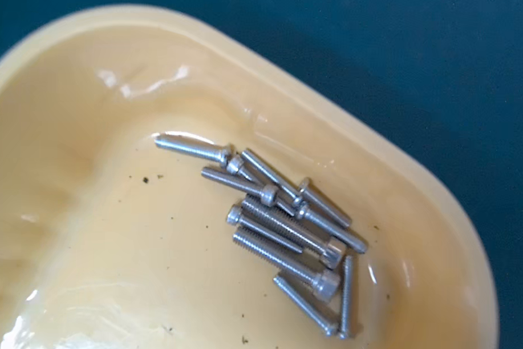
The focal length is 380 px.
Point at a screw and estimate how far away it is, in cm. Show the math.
Position in the image: (321, 280)
Opposite edges: (253, 235), (335, 291)
Span in the image = sqrt((335 - 253)^2 + (291 - 235)^2) = 99 px
True span ≈ 4.3 cm
Depth = focal length * true span / span in the image = 380 * 4.3 / 99 = 16.5 cm
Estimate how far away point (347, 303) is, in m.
0.171
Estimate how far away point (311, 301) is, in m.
0.172
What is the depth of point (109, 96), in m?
0.150
